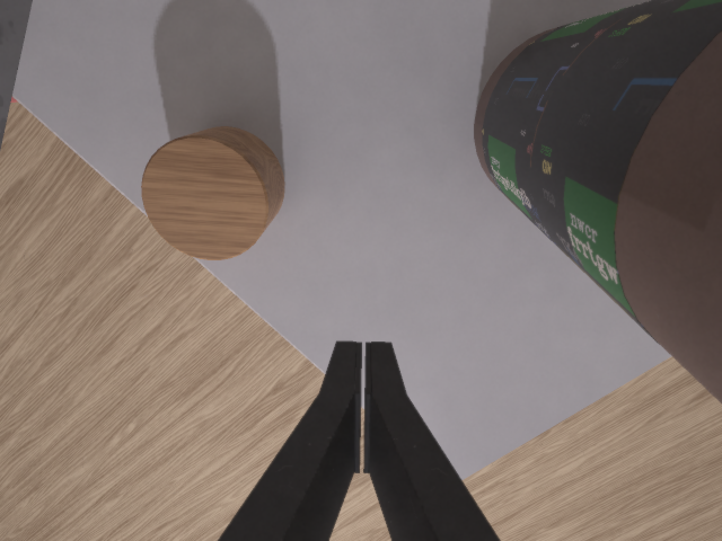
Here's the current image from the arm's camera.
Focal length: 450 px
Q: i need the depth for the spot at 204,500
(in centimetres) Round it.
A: About 117 centimetres.
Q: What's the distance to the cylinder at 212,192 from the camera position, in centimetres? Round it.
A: About 14 centimetres.
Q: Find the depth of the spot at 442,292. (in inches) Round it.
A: About 7 inches.
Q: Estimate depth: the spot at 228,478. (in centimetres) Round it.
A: About 113 centimetres.
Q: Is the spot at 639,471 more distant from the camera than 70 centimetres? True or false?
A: True.
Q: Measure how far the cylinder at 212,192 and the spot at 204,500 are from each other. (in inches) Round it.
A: About 49 inches.
